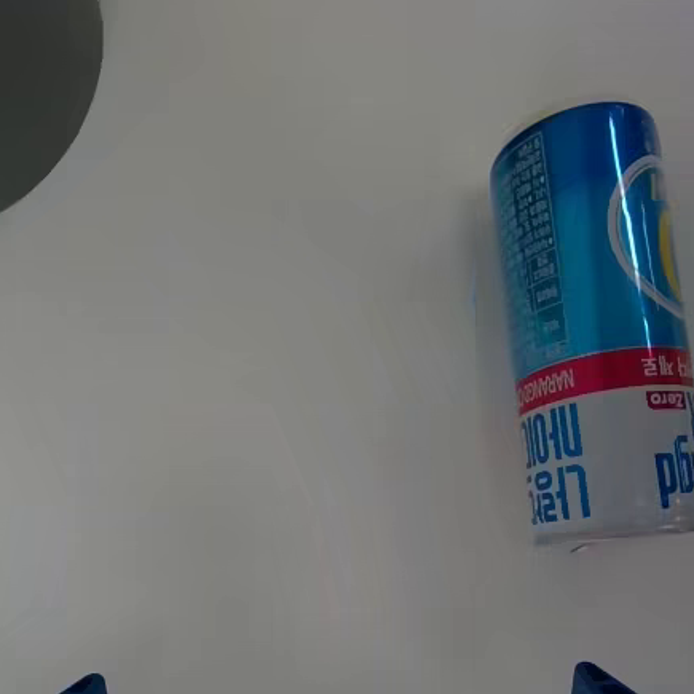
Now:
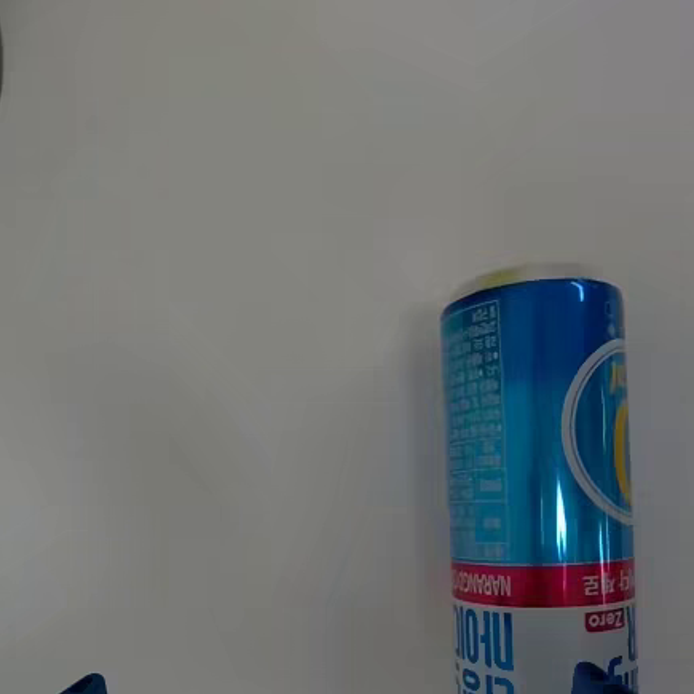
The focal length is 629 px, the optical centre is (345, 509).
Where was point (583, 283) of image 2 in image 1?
[617, 106]
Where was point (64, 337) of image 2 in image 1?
[157, 252]
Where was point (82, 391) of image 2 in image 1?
[174, 295]
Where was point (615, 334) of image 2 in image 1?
[650, 150]
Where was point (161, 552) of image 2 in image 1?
[248, 426]
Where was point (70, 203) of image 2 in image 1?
[160, 143]
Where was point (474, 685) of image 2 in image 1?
[547, 483]
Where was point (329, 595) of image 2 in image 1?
[403, 449]
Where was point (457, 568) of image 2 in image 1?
[521, 386]
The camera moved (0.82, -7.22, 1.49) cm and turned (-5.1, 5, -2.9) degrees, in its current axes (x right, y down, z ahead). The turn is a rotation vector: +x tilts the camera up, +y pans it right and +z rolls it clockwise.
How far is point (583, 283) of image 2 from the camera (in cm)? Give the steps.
Same point in image 1: (617, 106)
Lens distortion: small
With the camera's turn undone = (617, 106) rotated by (5.1, -5, 2.9) degrees = (590, 52)
Disparity in y = 52 - 283 = -231 px
Pixels from centre = 52 - 509 = -457 px
Depth = (focal length * move down - pixels from centre * move ahead) / disparity = (629 * (-7.22) - (-457) * 1.49) / (-231) = (-4541.38 - (-680.93)) / (-231) = -3860.45 / (-231) = 16.7 cm
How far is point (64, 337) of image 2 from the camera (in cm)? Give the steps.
Same point in image 1: (157, 252)
Lens distortion: small
With the camera's turn undone = (157, 252) rotated by (5.1, -5, 2.9) degrees = (102, 163)
Disparity in y = 163 - 337 = -174 px
Pixels from centre = 163 - 509 = -346 px
Depth = (focal length * move down - pixels from centre * move ahead) / disparity = (629 * (-7.22) - (-346) * 1.49) / (-174) = (-4541.38 - (-515.54)) / (-174) = -4025.84 / (-174) = 23.1 cm
